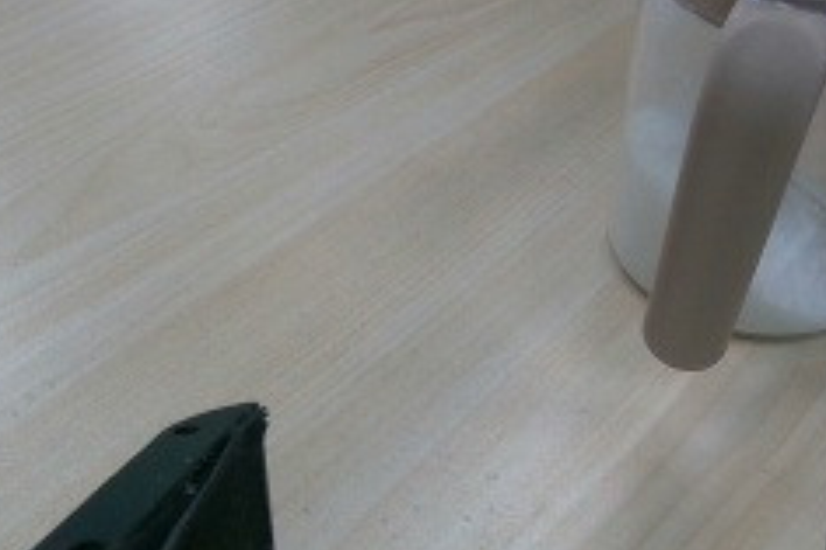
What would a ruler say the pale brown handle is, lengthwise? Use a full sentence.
A ruler laid along the pale brown handle would read about 6.7 cm.
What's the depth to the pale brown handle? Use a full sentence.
The range from the camera to the pale brown handle is 11.5 cm.
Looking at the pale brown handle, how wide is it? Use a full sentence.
A grasp on the pale brown handle requires a jaw opening of about 1.7 cm.
